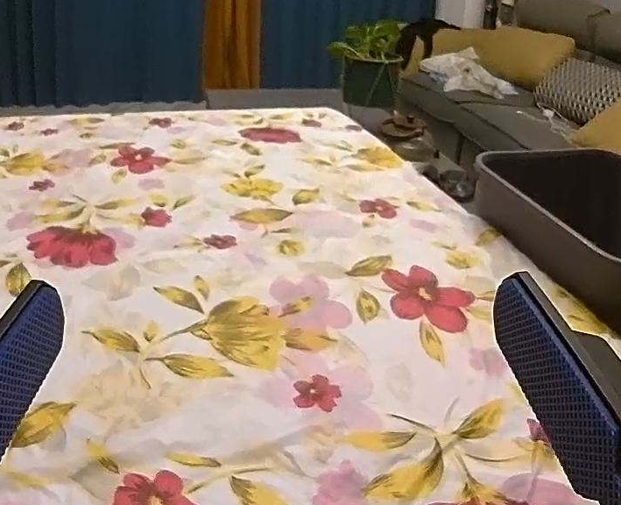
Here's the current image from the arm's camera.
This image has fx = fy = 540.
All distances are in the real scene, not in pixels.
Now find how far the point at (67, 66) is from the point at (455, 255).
Roughly 3250 mm
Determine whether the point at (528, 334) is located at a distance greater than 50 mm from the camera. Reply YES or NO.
YES
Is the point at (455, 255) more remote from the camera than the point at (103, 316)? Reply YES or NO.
YES
